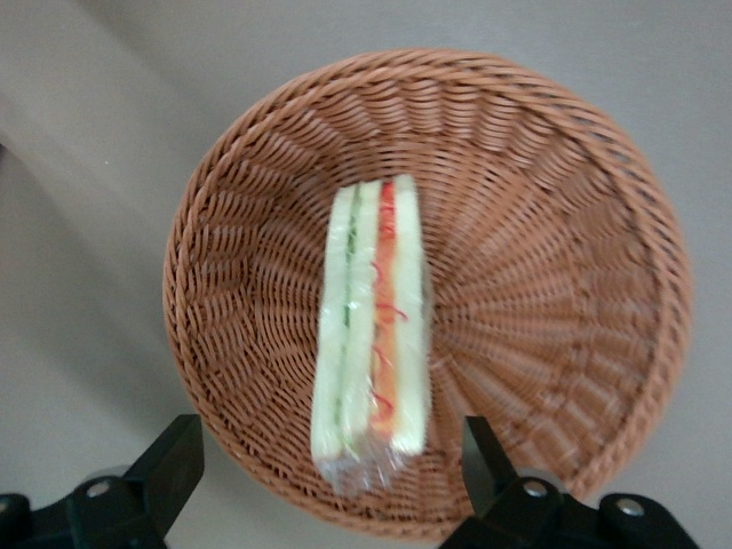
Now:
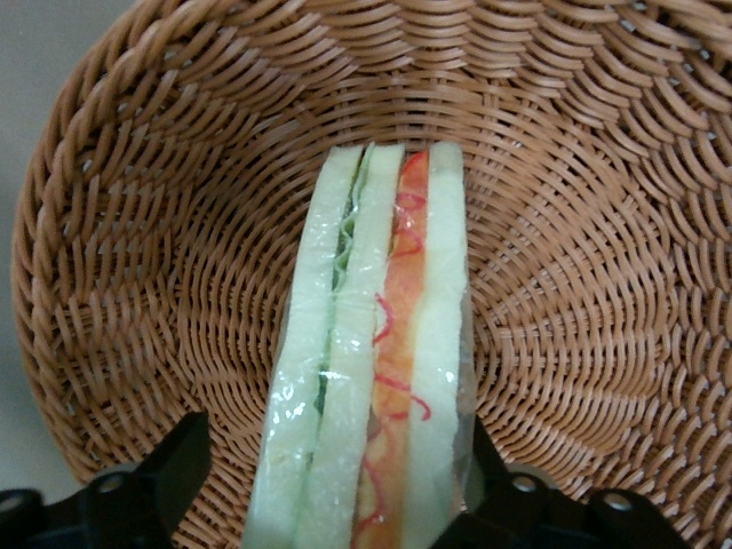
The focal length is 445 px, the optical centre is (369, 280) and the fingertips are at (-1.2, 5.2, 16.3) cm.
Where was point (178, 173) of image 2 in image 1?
[250, 217]
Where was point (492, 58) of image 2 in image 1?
[425, 123]
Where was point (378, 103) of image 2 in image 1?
[363, 158]
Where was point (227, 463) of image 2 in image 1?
[297, 415]
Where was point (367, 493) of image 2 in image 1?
[377, 361]
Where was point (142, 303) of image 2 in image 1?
[233, 305]
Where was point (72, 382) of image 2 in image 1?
[198, 356]
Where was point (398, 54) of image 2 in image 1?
[370, 128]
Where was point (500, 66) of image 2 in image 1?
[431, 126]
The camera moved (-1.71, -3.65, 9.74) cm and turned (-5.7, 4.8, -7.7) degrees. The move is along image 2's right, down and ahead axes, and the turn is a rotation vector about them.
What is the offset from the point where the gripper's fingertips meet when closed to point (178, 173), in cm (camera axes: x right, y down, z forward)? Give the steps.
Match in image 1: (250, 217)
Lens distortion: small
Without the rotation = (250, 217) rotated by (5.7, -4.8, 7.7) degrees = (219, 150)
Disparity in x = 219 − 178 = 41 px
Pixels from centre = 219 − 369 = -150 px
Depth = (focal length × move right − pixels from centre × move ahead) / disparity = (445 × (-1.71) − (-150) × 9.74) / 41 = (-760.95 − (-1461)) / 41 = 700.05 / 41 = 17.1 cm
Right of the camera = (x − centre x) × depth / focal length = (178 − 369) × 17.1 / 445 = -7.3 cm
Down from the camera = (y − centre y) × depth / focal length = (173 − 280) × 17.1 / 445 = -4.1 cm
Offset = (right, down, depth) − fingertips = (-7.3, -4.1, 17.1) − (-1.2, 5.2, 16.3) = (-6.1, -9.3, 0.8) cm
Between the fingers? no
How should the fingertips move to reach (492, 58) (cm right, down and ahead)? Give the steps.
Match in image 1: (425, 123)
Lens distortion: small
Without the rotation = (425, 123) rotated by (5.7, -4.8, 7.7) degrees = (413, 80)
Disparity in x = 413 − 492 = -79 px
Pixels from centre = 413 − 369 = 44 px
Depth = (focal length × move right − pixels from centre × move ahead) / disparity = (445 × (-1.71) − 44 × 9.74) / (-79) = (-760.95 − 428.56) / (-79) = -1189.51 / (-79) = 15.1 cm
Right of the camera = (x − centre x) × depth / focal length = (492 − 369) × 15.1 / 445 = 4.2 cm
Down from the camera = (y − centre y) × depth / focal length = (58 − 280) × 15.1 / 445 = -7.5 cm
Offset = (right, down, depth) − fingertips = (4.2, -7.5, 15.1) − (-1.2, 5.2, 16.3) = (5.4, -12.7, -1.2) cm
Between the fingers? no
